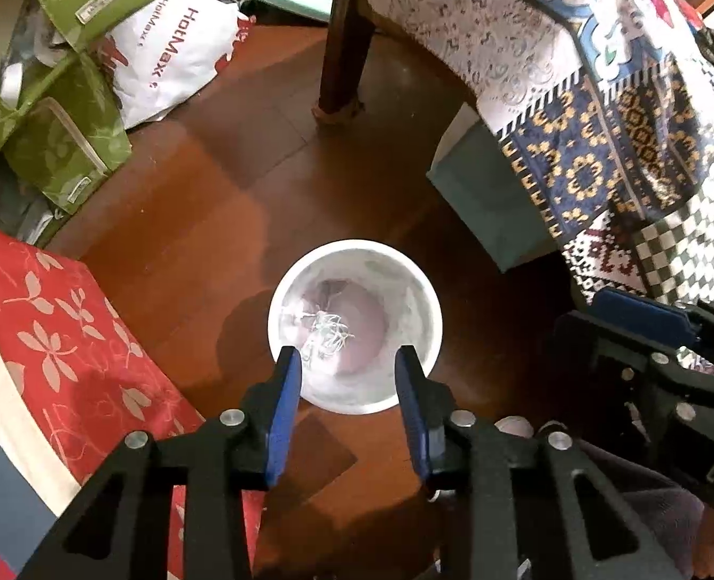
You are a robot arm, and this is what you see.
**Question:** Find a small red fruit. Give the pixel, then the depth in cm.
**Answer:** Not in the image

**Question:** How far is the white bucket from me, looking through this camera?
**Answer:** 49.8 centimetres

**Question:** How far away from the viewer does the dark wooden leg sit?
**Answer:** 36.0 centimetres

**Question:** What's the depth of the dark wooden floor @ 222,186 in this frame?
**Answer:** 51.7 centimetres

